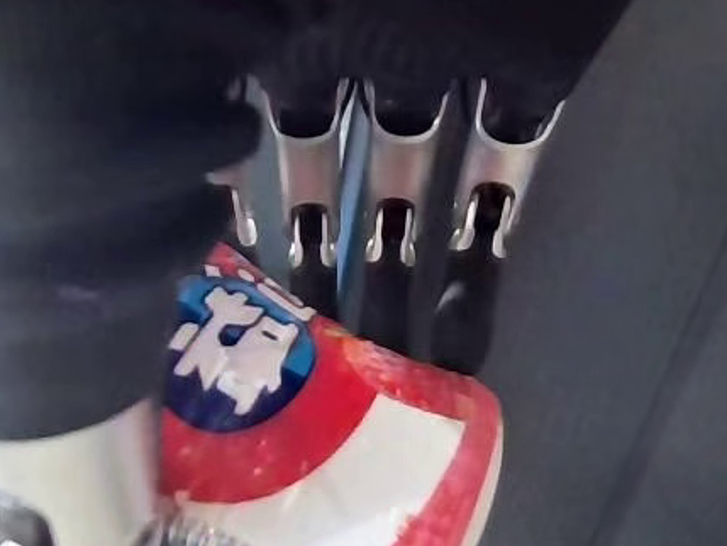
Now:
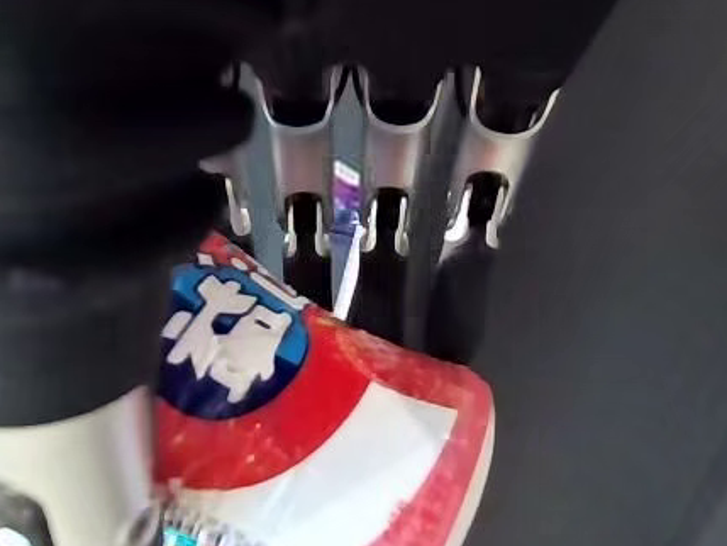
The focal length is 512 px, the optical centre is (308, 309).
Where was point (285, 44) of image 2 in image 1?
on the gripper
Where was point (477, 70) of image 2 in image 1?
on the gripper
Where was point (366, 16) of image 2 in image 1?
on the gripper
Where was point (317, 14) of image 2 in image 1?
on the gripper
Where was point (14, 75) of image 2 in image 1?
on the gripper
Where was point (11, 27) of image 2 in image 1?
on the gripper
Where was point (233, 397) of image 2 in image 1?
moved
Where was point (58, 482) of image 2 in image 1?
on the gripper
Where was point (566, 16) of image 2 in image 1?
on the gripper
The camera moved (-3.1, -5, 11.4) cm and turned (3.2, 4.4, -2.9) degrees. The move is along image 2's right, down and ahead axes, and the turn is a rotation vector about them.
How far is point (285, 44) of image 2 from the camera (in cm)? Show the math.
Match in image 1: it moves with the camera, so can't triangulate
Estimated depth ~ 6.1 cm
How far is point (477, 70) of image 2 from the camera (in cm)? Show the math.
Match in image 1: it moves with the camera, so can't triangulate
Estimated depth ~ 8.1 cm
